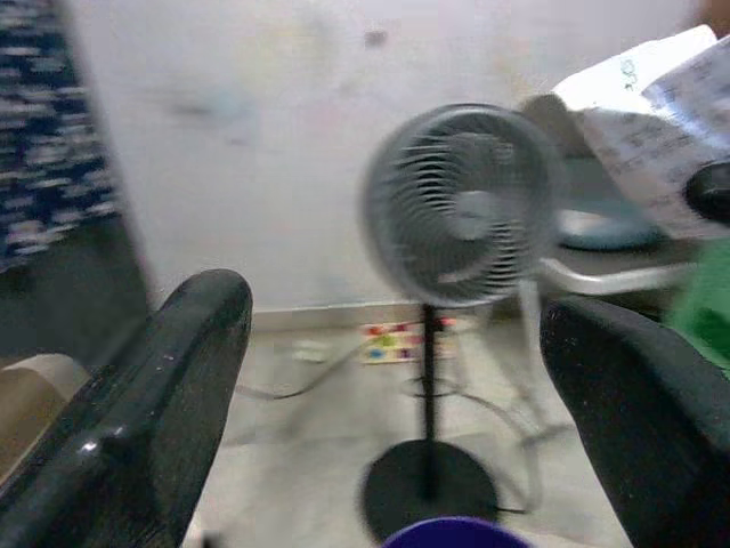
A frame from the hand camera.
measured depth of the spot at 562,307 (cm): 10
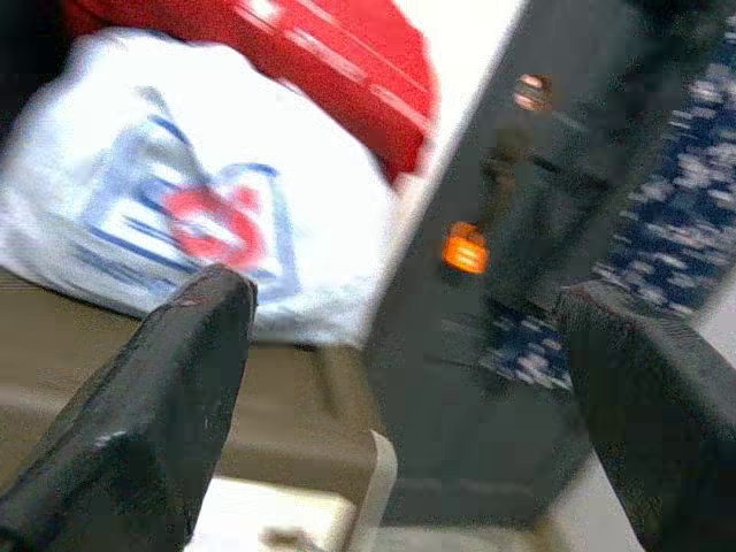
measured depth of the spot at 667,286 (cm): 99
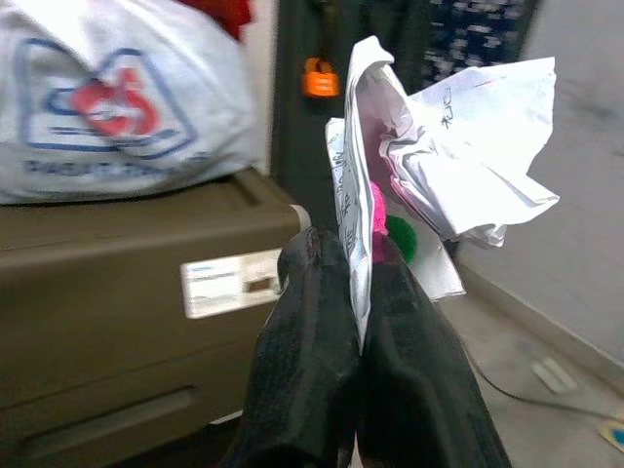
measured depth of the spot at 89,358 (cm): 33
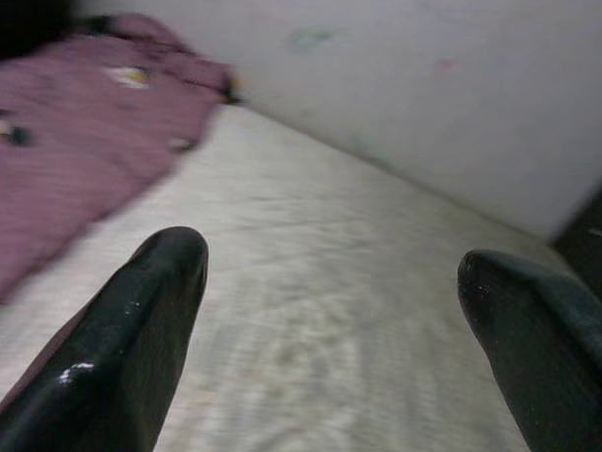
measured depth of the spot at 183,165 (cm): 87
